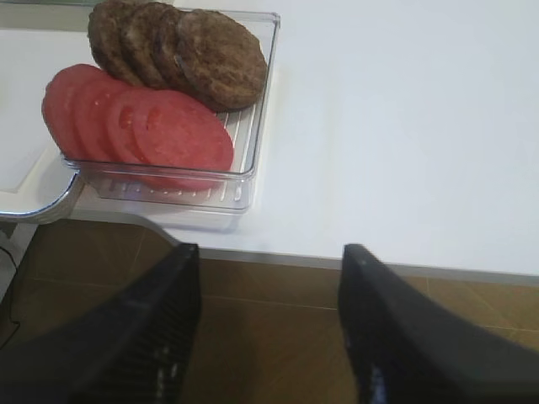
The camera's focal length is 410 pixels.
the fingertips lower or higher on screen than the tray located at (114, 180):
lower
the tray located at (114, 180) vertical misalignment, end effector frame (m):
down: 0.036
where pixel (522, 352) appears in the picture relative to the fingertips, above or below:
below
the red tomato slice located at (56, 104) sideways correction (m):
left: 0.142
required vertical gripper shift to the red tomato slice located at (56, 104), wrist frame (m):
up: 0.019
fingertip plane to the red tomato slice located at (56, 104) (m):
0.174
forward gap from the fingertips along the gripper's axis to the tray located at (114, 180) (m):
0.175
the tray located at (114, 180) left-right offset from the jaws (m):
left: 0.112
